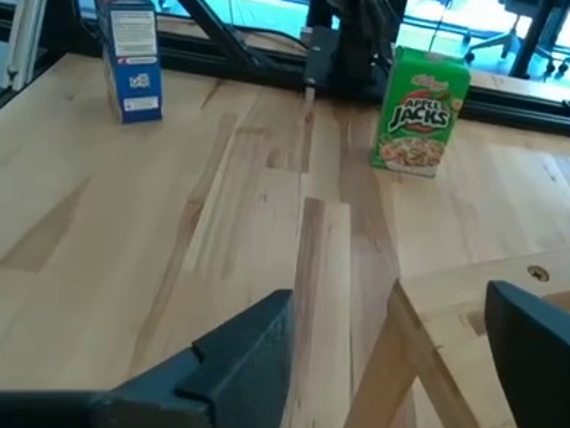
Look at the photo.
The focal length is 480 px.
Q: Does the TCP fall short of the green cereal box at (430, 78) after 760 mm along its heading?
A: No
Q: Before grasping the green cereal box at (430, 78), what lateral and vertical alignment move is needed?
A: 66 mm to the right and 22 mm up
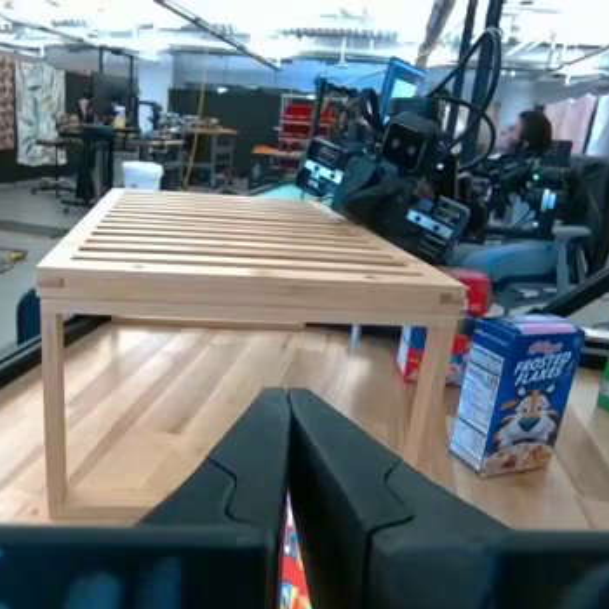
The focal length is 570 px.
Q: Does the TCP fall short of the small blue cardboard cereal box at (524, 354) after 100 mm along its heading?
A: Yes
